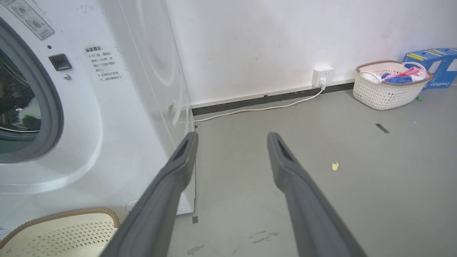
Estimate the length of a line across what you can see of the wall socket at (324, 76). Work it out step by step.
Actual size ≈ 10.9 cm
Endpoints: (312, 76), (334, 76)
Size in pixels = 334 - 312 = 22 px
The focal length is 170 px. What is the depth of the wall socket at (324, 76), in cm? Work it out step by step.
Distance = focal length * actual size / size in pixels = 170 * 10.9 / 22 = 84.2 cm
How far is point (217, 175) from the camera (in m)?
0.639
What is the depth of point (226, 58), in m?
0.783
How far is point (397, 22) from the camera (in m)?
0.764
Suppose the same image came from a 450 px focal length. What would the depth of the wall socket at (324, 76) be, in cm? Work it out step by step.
Distance = focal length * actual size / size in pixels = 450 * 10.9 / 22 = 223.0 cm
